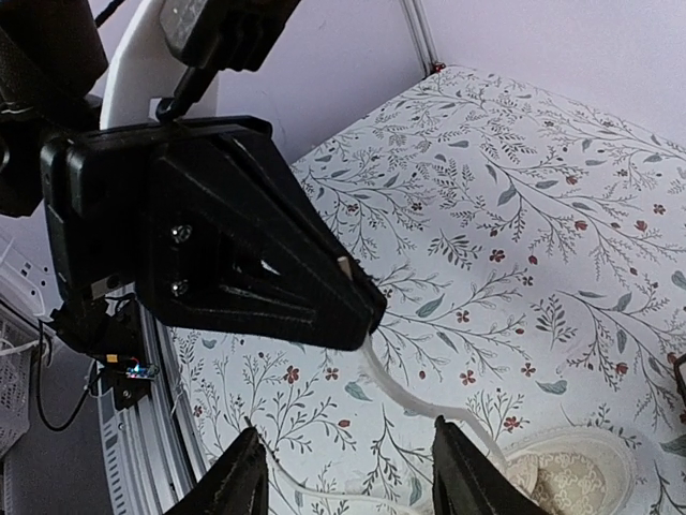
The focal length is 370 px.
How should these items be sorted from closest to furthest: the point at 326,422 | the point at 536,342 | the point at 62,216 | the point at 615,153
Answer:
the point at 62,216 < the point at 536,342 < the point at 326,422 < the point at 615,153

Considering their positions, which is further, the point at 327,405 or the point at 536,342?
the point at 327,405

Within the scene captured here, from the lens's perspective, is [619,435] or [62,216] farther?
[619,435]

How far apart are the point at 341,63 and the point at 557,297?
570 millimetres

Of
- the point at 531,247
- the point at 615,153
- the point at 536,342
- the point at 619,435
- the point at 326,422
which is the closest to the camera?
the point at 619,435

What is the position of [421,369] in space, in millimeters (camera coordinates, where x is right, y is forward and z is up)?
(71, 320, -104)

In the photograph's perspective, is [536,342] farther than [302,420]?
No

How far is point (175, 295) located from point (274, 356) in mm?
290

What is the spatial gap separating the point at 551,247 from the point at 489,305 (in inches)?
3.79

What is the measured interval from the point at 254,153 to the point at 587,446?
0.260 m

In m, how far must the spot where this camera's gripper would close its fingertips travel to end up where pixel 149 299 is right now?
0.086

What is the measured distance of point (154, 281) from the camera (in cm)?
11.5

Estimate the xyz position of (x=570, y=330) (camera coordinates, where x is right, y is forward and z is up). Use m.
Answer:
(0.205, 0.283, -0.068)

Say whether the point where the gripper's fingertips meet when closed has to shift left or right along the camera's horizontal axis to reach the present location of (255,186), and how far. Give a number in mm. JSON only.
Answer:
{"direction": "left", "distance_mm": 28}

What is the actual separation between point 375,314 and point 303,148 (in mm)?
655

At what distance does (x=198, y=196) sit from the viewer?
0.314 ft

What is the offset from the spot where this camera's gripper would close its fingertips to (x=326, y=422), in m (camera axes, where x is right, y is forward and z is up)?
(-0.018, 0.227, -0.104)

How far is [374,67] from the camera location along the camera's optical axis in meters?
0.678

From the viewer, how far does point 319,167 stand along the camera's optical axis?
58.9 cm

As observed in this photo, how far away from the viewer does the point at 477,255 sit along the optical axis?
0.373 meters

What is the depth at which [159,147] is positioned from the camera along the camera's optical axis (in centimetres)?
9.5

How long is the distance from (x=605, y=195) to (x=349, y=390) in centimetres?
36.1

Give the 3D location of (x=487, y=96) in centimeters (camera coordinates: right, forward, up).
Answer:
(24.4, 55.4, 27.3)

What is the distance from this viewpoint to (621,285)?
0.284 m

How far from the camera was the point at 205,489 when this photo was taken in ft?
0.202

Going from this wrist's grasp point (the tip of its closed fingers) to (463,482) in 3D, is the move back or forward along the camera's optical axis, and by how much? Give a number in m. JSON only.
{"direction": "back", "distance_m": 0.028}

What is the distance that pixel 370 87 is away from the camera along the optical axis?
2.296ft
